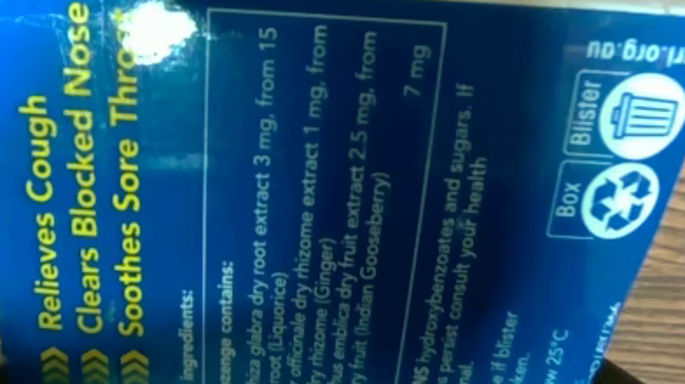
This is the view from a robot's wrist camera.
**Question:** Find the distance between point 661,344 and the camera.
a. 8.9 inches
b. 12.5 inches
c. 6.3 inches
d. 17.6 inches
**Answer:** a

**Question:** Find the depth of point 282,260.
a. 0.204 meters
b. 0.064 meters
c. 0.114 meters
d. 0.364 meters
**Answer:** b

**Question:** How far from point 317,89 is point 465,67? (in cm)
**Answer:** 1.5 centimeters

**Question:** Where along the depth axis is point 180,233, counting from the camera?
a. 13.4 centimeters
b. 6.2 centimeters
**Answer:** b

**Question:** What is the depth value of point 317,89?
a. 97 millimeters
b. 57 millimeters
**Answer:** b

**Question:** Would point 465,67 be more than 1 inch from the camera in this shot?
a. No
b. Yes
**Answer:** b

